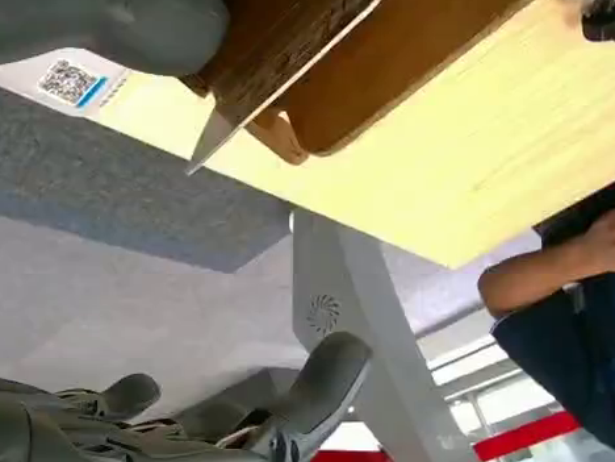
Question: What depth does the camera see the QR code at pixel (71,86) at in metres?
Answer: 0.246 m.

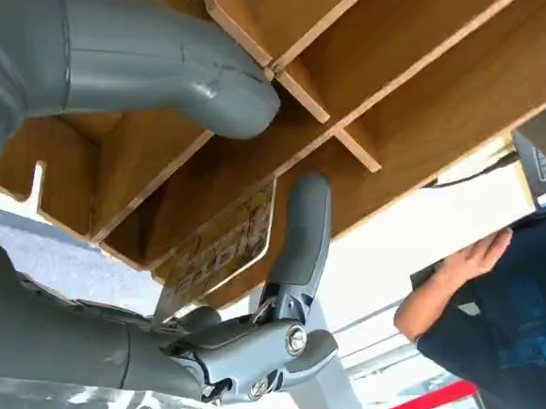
Question: What depth does the camera see point (292,267) at in metres?
Answer: 0.136 m.

